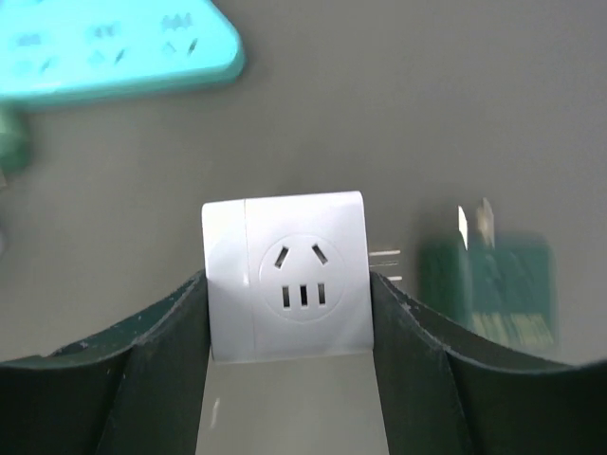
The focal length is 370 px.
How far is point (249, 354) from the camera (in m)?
0.13
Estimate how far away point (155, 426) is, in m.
0.08
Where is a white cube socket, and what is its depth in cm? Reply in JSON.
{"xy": [287, 261], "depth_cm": 13.0}
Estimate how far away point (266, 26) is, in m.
0.27
